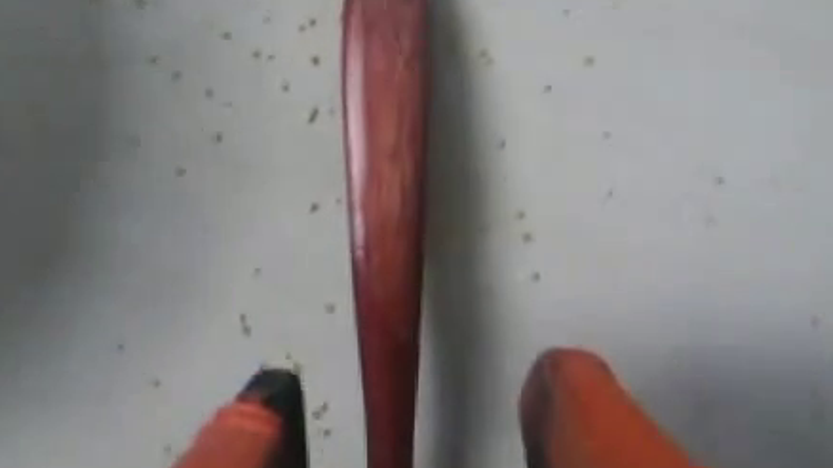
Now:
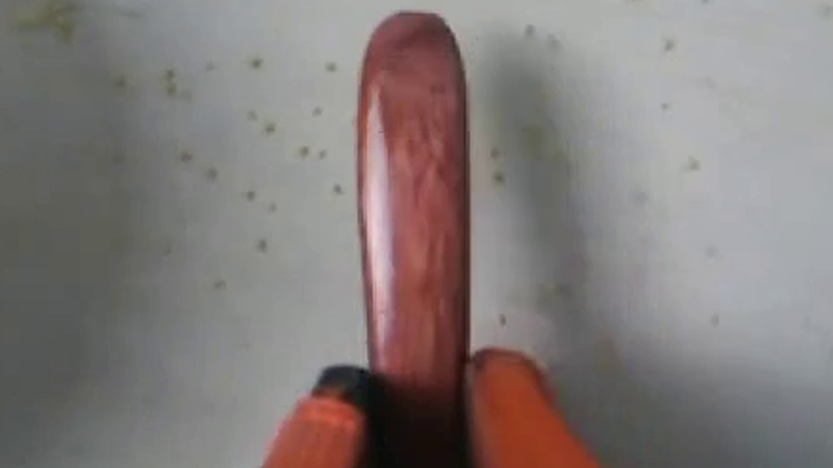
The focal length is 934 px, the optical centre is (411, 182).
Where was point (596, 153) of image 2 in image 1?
[508, 53]
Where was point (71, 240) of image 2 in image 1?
[52, 136]
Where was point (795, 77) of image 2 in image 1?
out of view
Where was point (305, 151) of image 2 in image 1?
[257, 55]
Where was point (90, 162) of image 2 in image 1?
[70, 67]
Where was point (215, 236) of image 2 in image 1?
[179, 131]
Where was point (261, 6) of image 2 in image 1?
out of view
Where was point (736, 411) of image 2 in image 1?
[630, 278]
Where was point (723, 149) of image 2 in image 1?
[616, 48]
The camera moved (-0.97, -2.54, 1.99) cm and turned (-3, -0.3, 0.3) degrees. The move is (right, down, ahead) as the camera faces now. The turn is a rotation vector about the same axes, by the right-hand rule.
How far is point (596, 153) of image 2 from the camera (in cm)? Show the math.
Match in image 1: (508, 53)
Lens distortion: small
With the camera's turn undone = (508, 53) rotated by (3, 0.3, -0.3) degrees = (513, 2)
Disparity in y = 2 - 153 = -151 px
Pixels from centre = 2 - 182 = -180 px
Depth = (focal length × move down - pixels from centre × move ahead) / disparity = (934 × (-2.54) - (-180) × 1.99) / (-151) = (-2372.36 - (-358.2)) / (-151) = -2014.16 / (-151) = 13.3 cm
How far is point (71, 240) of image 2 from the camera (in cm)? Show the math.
Match in image 1: (52, 136)
Lens distortion: small
With the camera's turn undone = (52, 136) rotated by (3, 0.3, -0.3) degrees = (56, 89)
Disparity in y = 89 - 240 = -151 px
Pixels from centre = 89 - 182 = -93 px
Depth = (focal length × move down - pixels from centre × move ahead) / disparity = (934 × (-2.54) - (-93) × 1.99) / (-151) = (-2372.36 - (-185.07)) / (-151) = -2187.29 / (-151) = 14.5 cm
